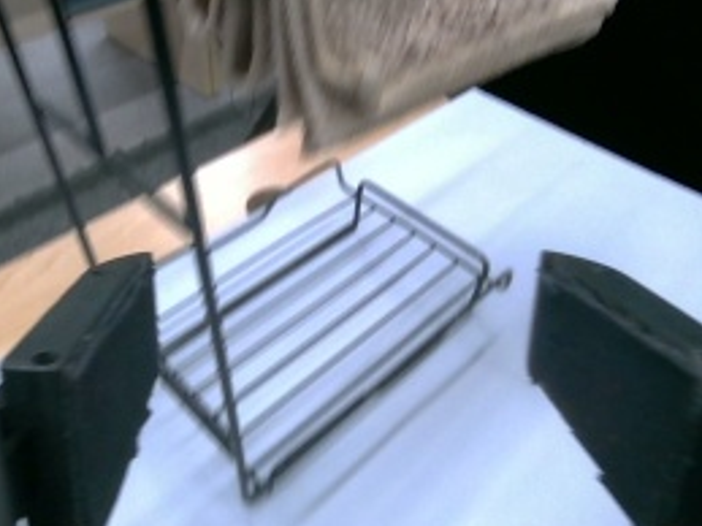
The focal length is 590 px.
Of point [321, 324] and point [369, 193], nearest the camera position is point [321, 324].
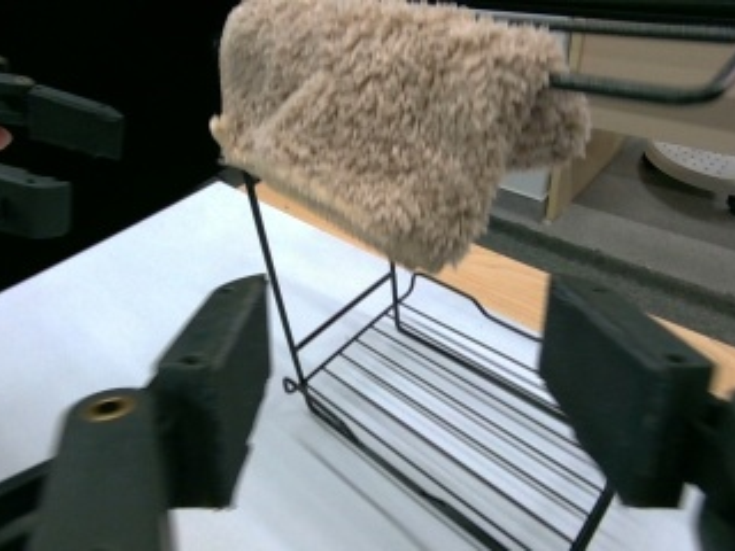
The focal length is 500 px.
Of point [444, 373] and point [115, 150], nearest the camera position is point [115, 150].
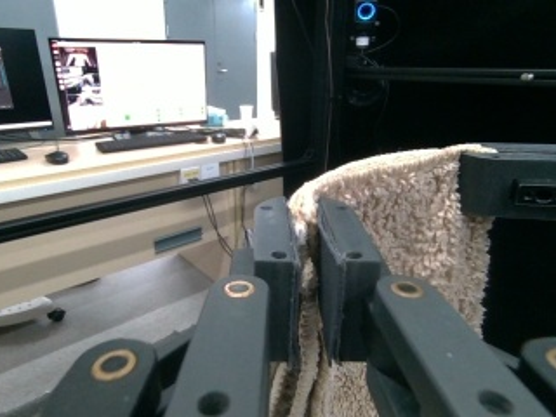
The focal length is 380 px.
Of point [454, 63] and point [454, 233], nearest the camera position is point [454, 233].
